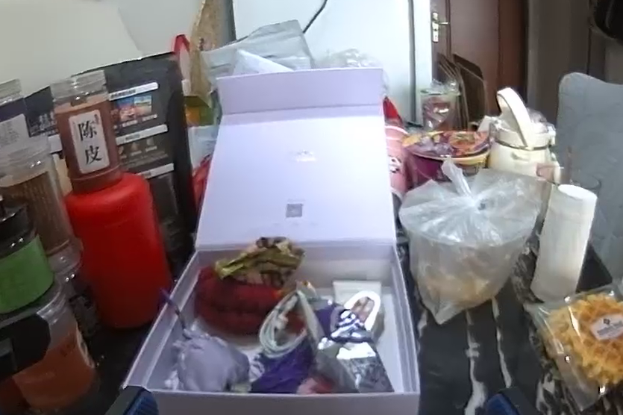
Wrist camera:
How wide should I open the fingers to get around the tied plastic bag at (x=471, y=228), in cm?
roughly 13.7 cm
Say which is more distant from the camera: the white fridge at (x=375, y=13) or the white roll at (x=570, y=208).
the white fridge
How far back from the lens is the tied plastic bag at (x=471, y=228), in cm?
roughly 43.6 cm
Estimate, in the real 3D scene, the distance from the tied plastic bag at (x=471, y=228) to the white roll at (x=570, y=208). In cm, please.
roughly 10.9 cm
